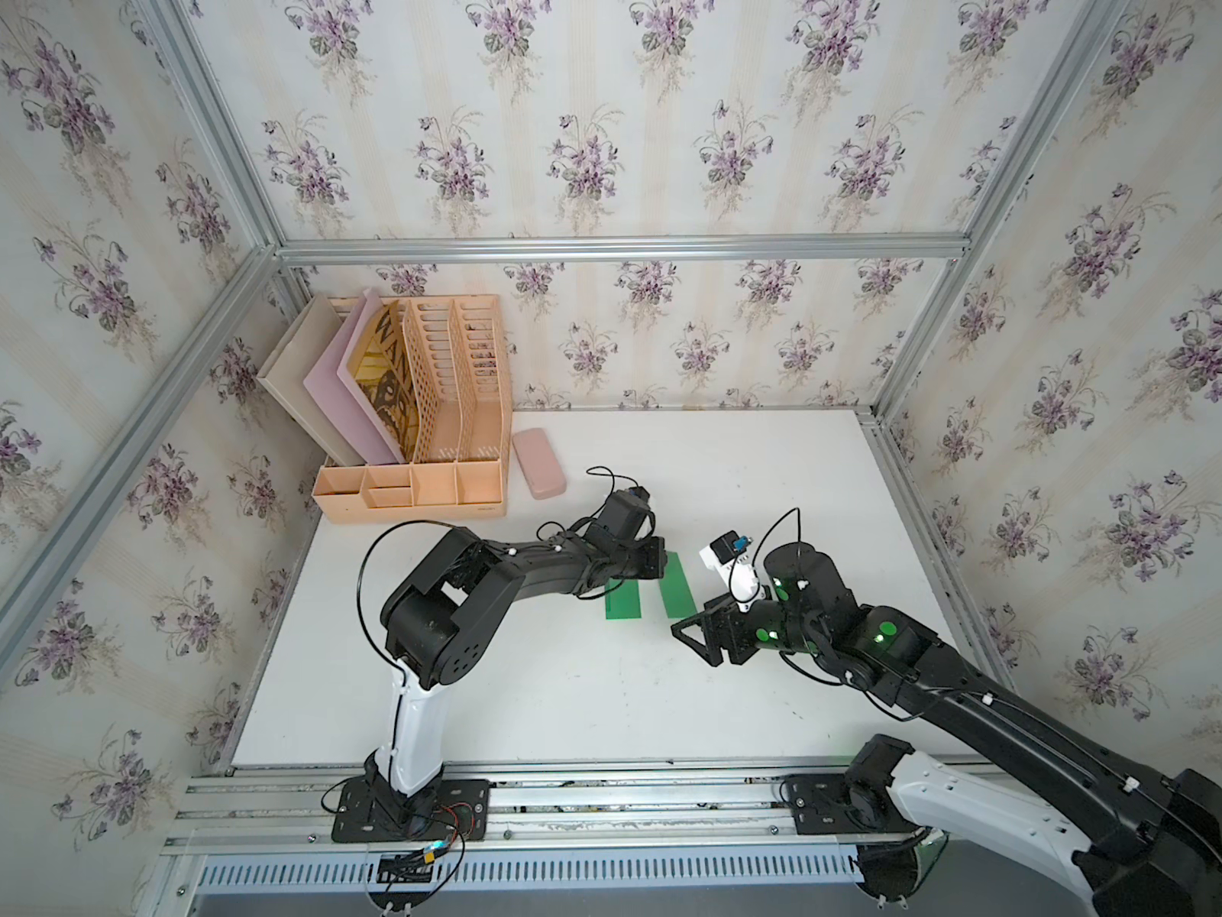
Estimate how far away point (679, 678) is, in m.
0.864
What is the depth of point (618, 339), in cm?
115.3
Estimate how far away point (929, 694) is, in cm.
50.0
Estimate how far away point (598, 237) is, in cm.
98.2
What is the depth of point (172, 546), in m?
0.764
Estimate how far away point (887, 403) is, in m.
1.246
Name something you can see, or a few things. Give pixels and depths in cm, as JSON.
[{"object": "pink folder board", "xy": [331, 374], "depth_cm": 86.9}, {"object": "yellow black patterned book", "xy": [381, 366], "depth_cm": 100.0}]
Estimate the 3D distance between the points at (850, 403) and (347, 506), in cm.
109.0
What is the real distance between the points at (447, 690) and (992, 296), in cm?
105.2
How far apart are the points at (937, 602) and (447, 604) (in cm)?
83.5
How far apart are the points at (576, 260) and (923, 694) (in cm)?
84.3
